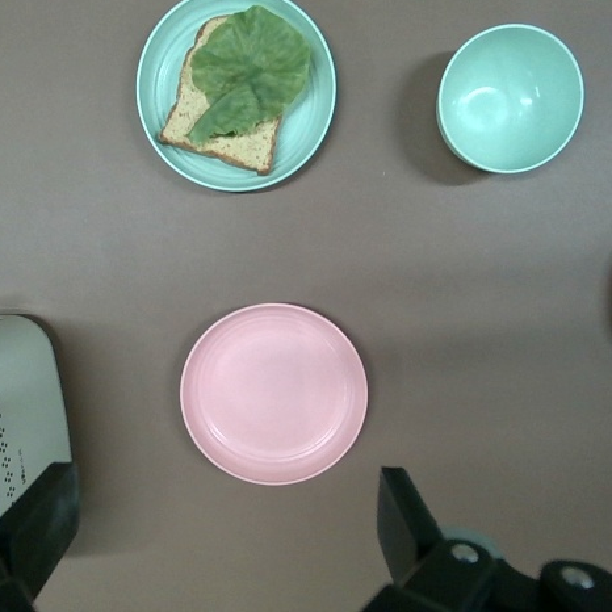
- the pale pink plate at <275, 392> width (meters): 0.203
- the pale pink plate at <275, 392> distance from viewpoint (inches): 22.0
